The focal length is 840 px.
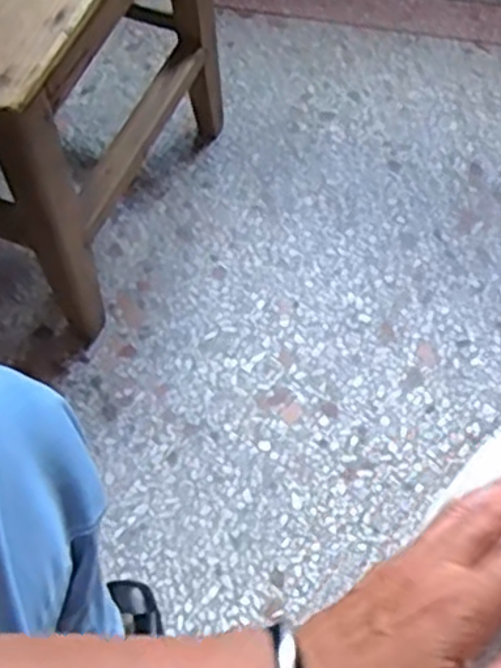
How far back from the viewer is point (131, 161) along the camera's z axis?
0.793m

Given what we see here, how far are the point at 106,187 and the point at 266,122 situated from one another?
12.02 inches

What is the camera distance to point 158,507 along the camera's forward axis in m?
0.789

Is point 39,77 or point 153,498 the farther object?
point 153,498

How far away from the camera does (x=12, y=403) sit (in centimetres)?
40.8

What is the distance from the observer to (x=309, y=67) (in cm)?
105.5

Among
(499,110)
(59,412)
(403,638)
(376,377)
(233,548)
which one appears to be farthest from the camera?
(499,110)

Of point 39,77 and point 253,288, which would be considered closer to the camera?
point 39,77

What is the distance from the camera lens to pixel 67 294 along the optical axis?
0.792 m

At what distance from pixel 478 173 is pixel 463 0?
0.935 ft

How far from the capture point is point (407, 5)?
1.105m

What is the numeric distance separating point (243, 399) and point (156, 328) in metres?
0.121

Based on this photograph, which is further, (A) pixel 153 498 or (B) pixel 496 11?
(B) pixel 496 11

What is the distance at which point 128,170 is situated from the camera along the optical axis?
31.14 inches

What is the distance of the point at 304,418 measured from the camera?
83.2 centimetres

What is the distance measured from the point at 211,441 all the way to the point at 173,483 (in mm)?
55

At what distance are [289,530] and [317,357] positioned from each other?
180 mm

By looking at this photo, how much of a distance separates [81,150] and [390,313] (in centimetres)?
41.7

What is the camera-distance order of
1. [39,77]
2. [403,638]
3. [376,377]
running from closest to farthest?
[403,638]
[39,77]
[376,377]

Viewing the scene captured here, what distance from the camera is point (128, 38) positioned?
1.075 metres

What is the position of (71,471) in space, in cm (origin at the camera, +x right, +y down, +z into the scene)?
(-9.0, 6.9, 42.0)

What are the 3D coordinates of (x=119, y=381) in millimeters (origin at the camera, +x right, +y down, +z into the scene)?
(-132, 47, 846)

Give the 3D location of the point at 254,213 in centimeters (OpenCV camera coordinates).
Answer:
(0.4, -13.5, 94.9)
